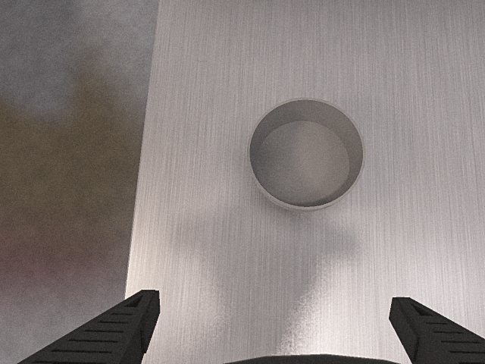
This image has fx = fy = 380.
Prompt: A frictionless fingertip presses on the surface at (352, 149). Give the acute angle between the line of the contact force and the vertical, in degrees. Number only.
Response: 82

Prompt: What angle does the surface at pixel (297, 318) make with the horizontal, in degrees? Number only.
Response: 0

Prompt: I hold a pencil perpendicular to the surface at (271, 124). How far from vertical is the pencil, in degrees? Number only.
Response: 82

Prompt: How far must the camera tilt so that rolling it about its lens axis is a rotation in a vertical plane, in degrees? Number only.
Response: 76

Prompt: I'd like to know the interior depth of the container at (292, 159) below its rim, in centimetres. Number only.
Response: 3.7

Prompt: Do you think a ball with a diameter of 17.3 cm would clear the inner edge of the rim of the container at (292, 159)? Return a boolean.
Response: False

